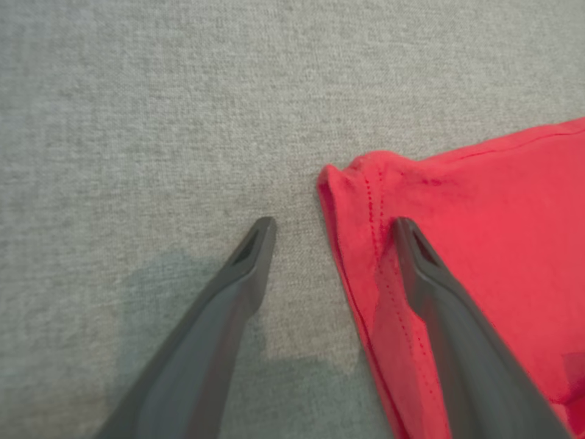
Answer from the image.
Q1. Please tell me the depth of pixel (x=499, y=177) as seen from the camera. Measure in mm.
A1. I'd say 111 millimeters.

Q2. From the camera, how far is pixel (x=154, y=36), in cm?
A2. Approximately 10.2 centimeters.

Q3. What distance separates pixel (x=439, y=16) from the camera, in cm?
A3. Its depth is about 12.2 centimeters.

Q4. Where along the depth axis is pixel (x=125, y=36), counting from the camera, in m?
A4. Estimated at 0.100 meters.

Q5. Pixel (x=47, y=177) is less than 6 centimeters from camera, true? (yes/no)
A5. no

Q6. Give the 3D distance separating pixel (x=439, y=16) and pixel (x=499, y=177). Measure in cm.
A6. Straight line: 7.9 centimeters.

